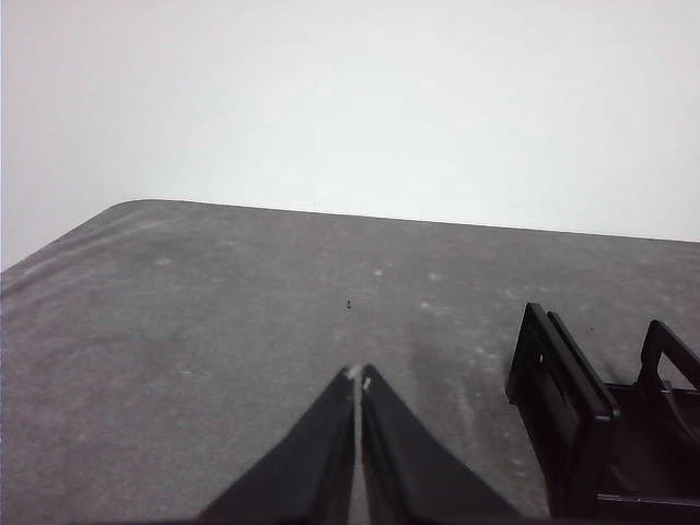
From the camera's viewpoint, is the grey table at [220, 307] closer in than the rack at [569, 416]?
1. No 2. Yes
1
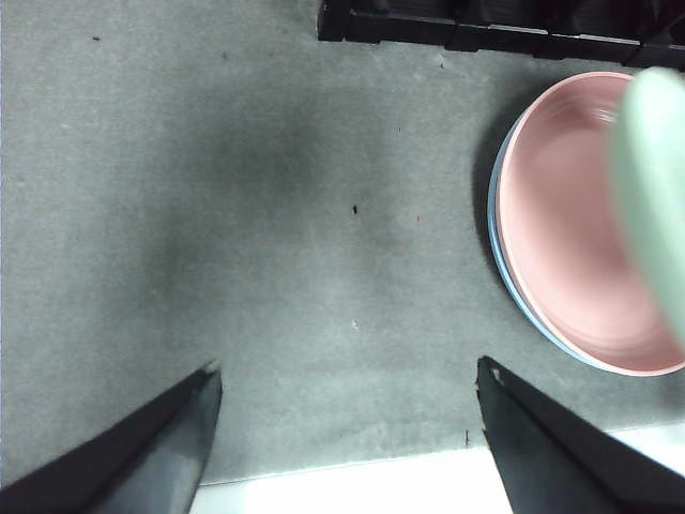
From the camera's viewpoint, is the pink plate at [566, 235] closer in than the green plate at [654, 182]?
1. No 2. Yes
1
